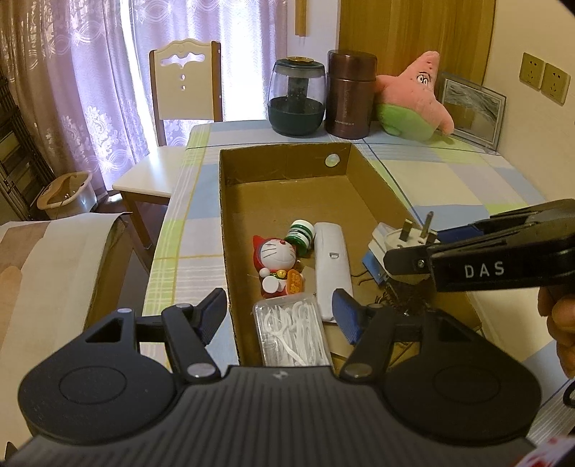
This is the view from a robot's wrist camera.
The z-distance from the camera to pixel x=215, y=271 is 30.0 centimetres.
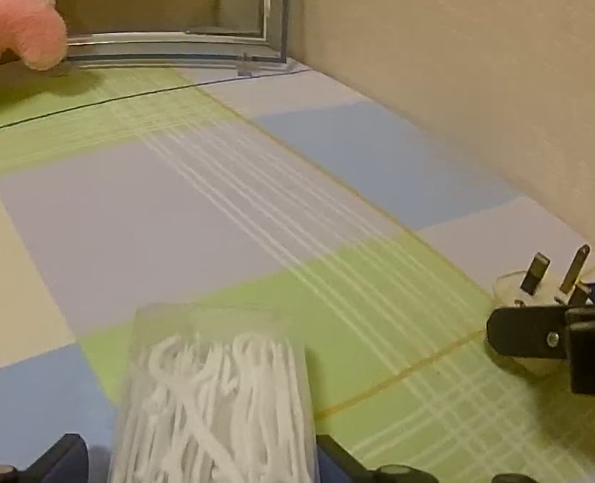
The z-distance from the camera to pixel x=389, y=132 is 37.7 centimetres.
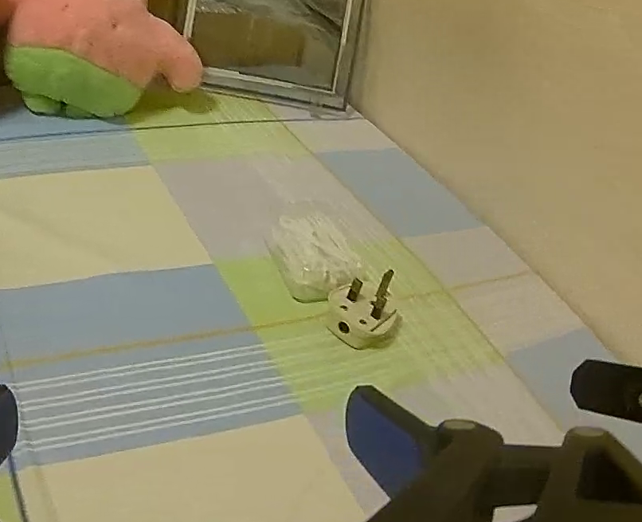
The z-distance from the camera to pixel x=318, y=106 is 69.1 centimetres.
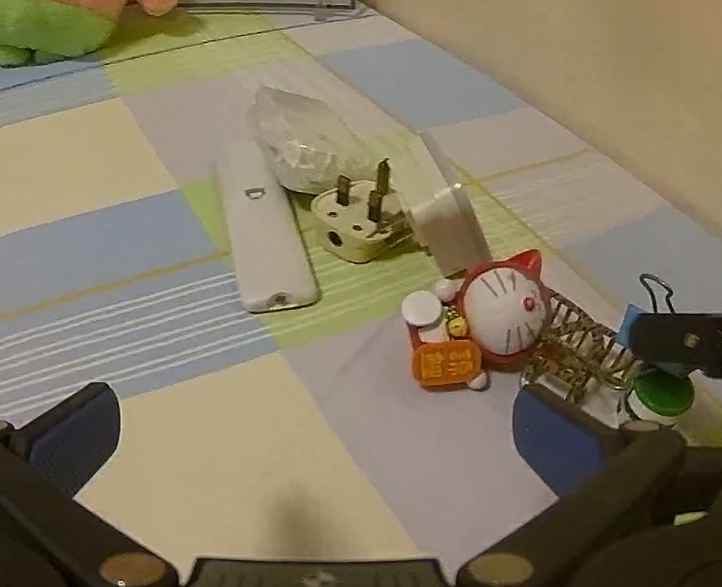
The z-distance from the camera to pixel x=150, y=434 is 25.5 centimetres.
